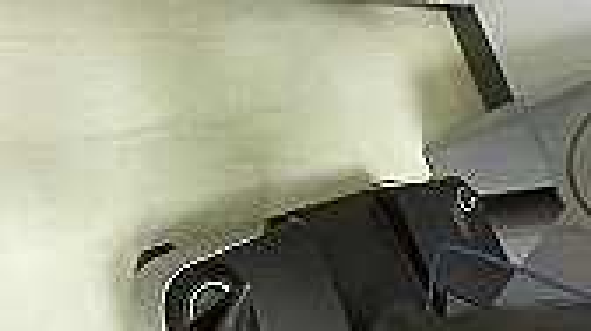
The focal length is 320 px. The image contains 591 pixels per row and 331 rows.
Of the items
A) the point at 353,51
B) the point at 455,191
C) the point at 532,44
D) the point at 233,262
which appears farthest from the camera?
the point at 532,44

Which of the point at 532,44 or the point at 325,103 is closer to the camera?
the point at 325,103

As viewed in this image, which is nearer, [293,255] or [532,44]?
[293,255]

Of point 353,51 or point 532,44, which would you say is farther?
point 532,44

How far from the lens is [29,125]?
60.1cm

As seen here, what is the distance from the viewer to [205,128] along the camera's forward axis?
755 millimetres

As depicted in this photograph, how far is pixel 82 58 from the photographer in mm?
675

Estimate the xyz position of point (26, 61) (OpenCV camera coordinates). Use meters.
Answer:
(-0.529, -0.205, 0.627)

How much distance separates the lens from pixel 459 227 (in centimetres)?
62.6

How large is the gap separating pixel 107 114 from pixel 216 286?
0.482m

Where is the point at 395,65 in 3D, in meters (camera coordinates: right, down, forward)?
(0.369, -0.371, 1.178)

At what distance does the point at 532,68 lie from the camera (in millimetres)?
1288

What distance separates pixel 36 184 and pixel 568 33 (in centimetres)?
166.3

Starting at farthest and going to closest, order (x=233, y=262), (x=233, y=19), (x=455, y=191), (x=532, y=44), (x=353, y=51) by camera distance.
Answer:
(x=532, y=44), (x=353, y=51), (x=233, y=19), (x=455, y=191), (x=233, y=262)

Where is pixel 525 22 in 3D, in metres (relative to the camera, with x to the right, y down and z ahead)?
(0.917, -0.569, 1.271)

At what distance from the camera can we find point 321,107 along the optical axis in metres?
0.948

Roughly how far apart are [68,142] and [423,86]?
1142 millimetres

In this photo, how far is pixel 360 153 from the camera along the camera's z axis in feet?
3.186

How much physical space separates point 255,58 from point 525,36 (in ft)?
3.718

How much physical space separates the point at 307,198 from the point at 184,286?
0.489 metres

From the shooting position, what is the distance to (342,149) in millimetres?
943

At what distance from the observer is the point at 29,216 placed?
0.564m

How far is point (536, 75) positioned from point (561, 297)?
1.360 m
